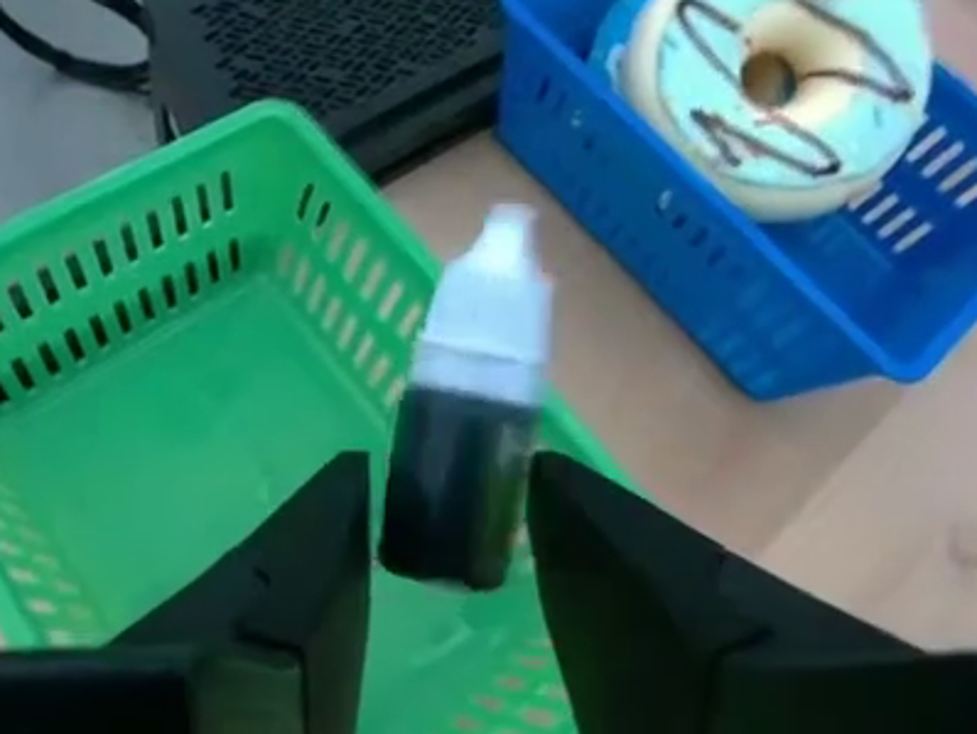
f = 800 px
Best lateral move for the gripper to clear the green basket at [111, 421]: right.
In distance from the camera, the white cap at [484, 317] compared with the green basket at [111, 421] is closer.
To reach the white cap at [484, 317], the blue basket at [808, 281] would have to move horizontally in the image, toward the left.
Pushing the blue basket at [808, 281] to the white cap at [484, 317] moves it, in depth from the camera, closer
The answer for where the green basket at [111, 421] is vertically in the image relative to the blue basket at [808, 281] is down.
